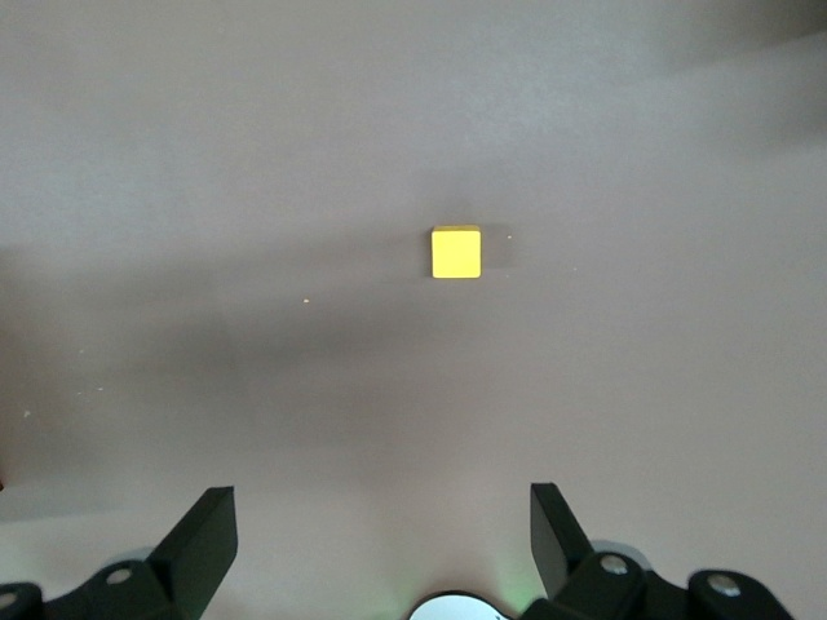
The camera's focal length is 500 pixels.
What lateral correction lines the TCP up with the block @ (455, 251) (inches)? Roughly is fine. 2 inches right
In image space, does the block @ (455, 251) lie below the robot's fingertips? no
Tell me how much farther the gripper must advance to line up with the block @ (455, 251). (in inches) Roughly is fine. 14 inches
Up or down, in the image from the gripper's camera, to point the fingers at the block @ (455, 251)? up
